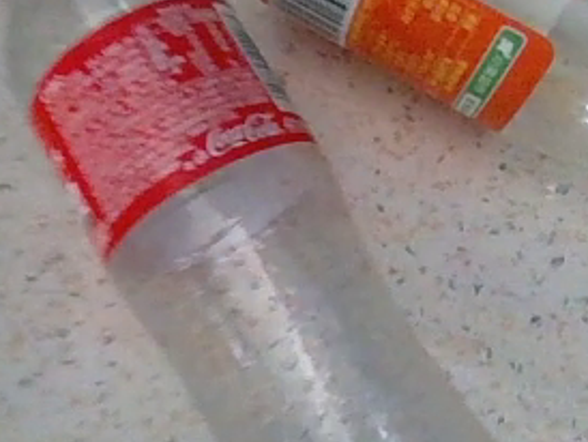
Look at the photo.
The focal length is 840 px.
What's the distance from my viewpoint to the point at (63, 329) in inches?
9.4
What's the depth to the point at (303, 301) in inches?
7.2
Depth ordering question: the point at (234, 170) in front of the point at (52, 241) relative to the camera? Write 1 for yes and 0 for no.
1
In three-dimensional space, how far apart are the point at (52, 241) and the point at (234, 170) in inches?
3.3
Report the depth value at the point at (554, 430). (Unit: inches)
9.0
